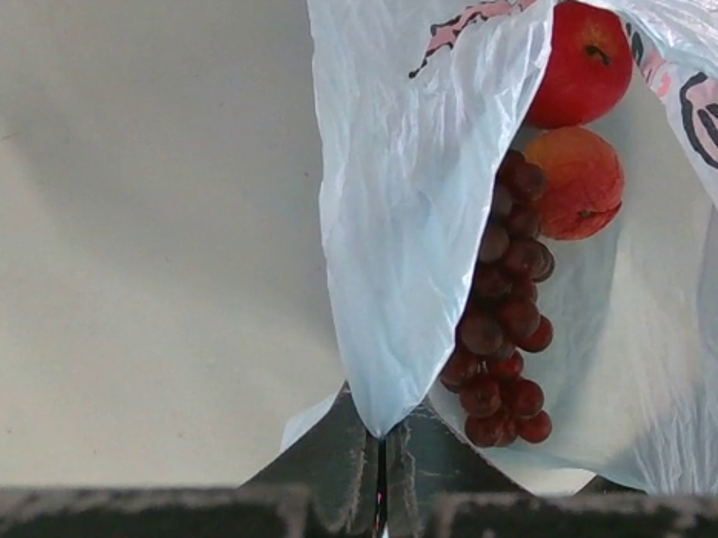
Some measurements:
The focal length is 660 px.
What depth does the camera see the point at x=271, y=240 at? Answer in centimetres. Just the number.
34.9
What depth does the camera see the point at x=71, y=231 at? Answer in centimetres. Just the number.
31.5
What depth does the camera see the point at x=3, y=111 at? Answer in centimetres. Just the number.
31.6
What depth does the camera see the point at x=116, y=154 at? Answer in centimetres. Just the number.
33.0
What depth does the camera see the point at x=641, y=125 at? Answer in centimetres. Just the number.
46.0
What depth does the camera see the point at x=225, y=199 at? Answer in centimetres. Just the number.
34.5
